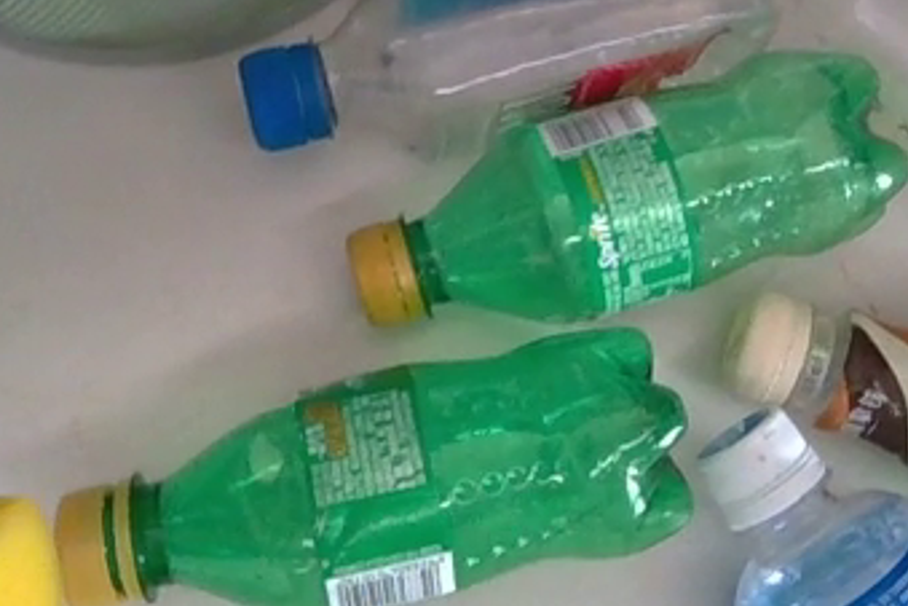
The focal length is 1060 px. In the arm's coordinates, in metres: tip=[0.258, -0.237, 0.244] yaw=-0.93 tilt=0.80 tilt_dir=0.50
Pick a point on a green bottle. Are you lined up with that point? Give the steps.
Green bottle: at (416, 483)
Where the gripper would land if it went straight down: (390, 540)
Error right in the image ≈ 0.006 m
Error up in the image ≈ 0.013 m
Image right, in the arm's axes = (cos(yaw), sin(yaw)) = (cos(-0.93), sin(-0.93)) = (0.598, -0.802)
Image up, in the arm's axes = (-sin(yaw), cos(yaw)) = (0.802, 0.598)
Move = error right × image right + error up × image up = 0.006 × (0.598, -0.802) + 0.013 × (0.802, 0.598) = (0.014, 0.003) m
Goal = tip + move = (0.258, -0.237) + (0.014, 0.003) = (0.272, -0.234) m
Distance to move = √(0.014² + 0.003²) = 0.014 m
Lined up (within 0.02 m)? 0.014 < 0.02, so yes
